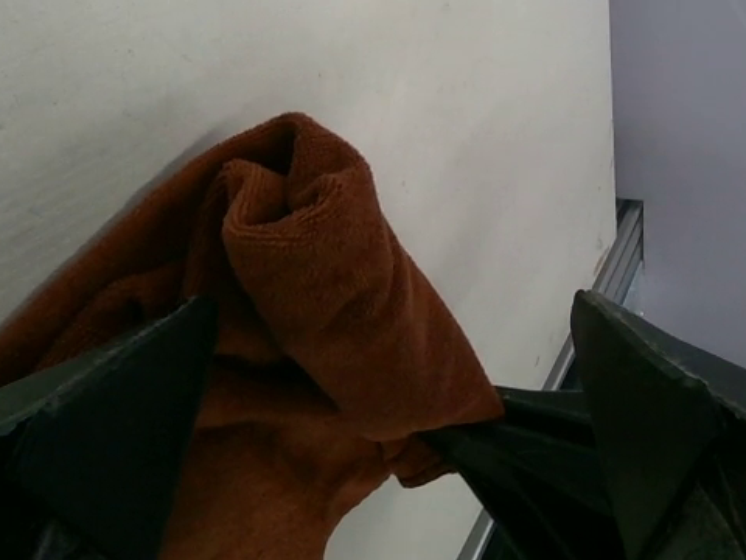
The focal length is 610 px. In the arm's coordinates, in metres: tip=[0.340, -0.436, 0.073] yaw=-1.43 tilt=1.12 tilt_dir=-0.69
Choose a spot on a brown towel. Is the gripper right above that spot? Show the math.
Brown towel: pixel (353, 360)
Going straight down, the gripper lands at: (353, 288)
Gap right in the image: about 0.005 m
Gap up in the image: about -0.023 m
Image right, in the arm's axes = (cos(yaw), sin(yaw)) = (cos(-1.43), sin(-1.43)) = (0.140, -0.990)
Image up, in the arm's axes = (-sin(yaw), cos(yaw)) = (0.990, 0.140)
Move = gap right * image right + gap up * image up = 0.005 * (0.140, -0.990) + (-0.023) * (0.990, 0.140) = (-0.022, -0.008) m
Target = tip + move = (0.340, -0.436) + (-0.022, -0.008) = (0.318, -0.444) m
Length of the move = sqrt((-0.022)^2 + (-0.008)^2) = 0.023 m
Lined up (within 0.02 m)? 0.023 >= 0.02, so no
